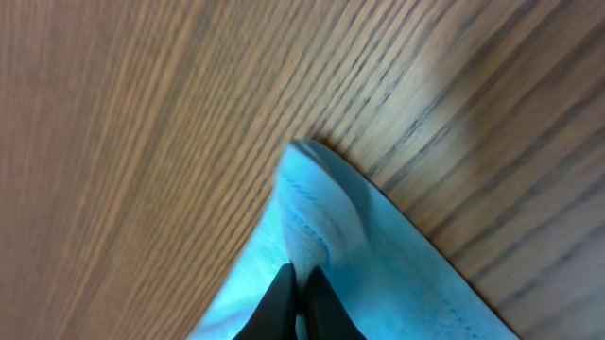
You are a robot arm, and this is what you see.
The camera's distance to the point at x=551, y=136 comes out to 7.9cm.
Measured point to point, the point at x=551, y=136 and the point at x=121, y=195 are 18.4cm apart.
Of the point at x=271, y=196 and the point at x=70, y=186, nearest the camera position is the point at x=271, y=196.
